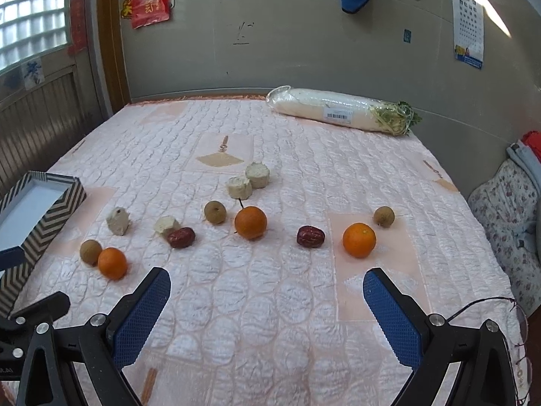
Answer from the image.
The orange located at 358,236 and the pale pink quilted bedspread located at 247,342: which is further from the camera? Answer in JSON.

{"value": "orange"}

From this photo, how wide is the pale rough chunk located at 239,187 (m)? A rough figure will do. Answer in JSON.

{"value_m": 0.03}

